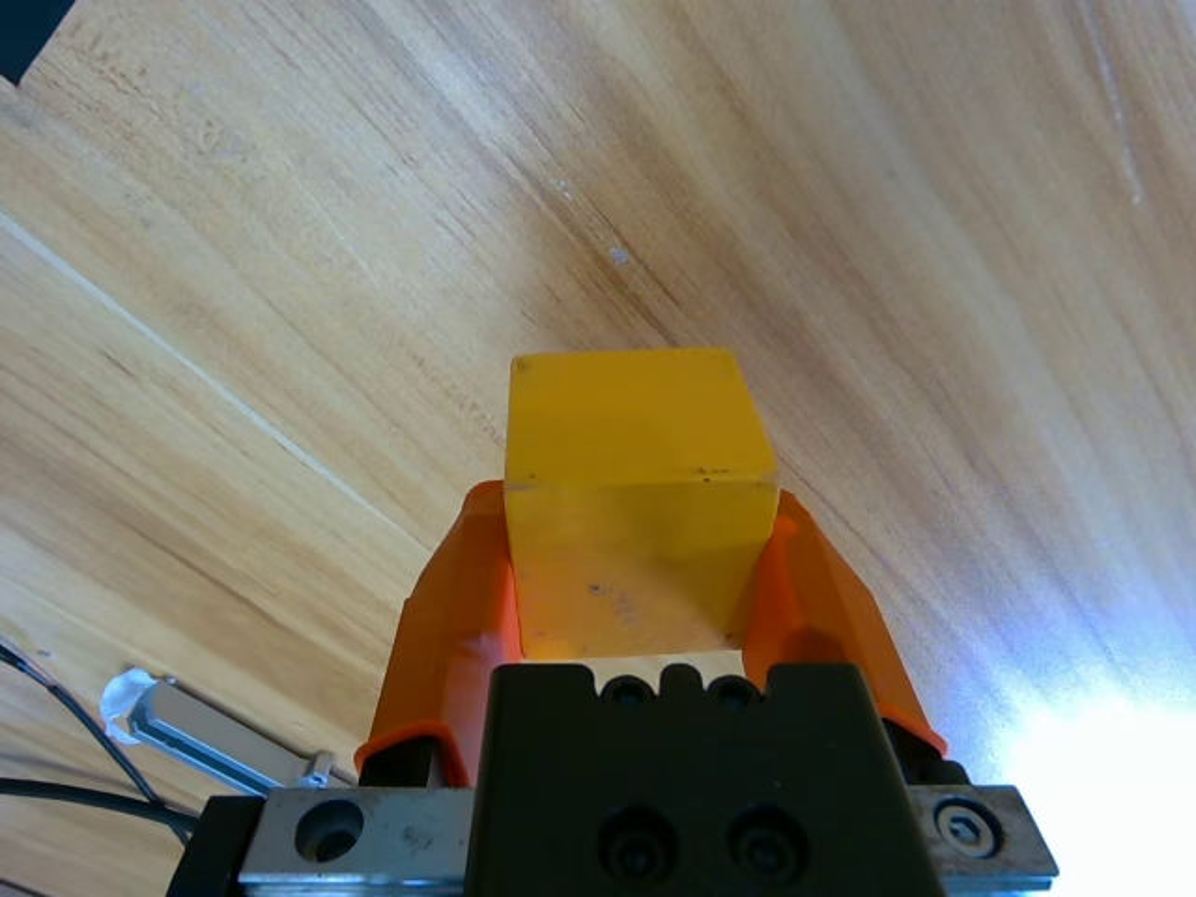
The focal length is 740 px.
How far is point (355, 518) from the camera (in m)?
0.211
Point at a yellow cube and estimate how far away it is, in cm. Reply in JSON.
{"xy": [641, 462], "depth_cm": 11.3}
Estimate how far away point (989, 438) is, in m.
0.193
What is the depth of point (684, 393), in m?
0.124
